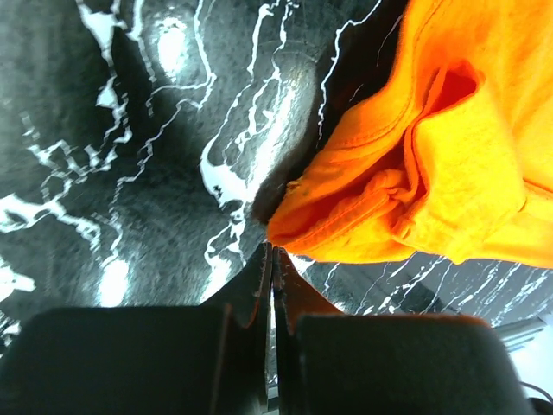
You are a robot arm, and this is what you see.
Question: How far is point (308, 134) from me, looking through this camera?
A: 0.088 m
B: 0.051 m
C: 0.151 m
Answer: C

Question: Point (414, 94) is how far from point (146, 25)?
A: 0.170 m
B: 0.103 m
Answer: B

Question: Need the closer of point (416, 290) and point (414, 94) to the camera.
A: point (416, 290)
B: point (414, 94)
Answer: B

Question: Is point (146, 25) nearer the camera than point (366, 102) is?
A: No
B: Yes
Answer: B

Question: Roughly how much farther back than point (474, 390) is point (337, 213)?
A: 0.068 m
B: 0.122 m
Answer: B

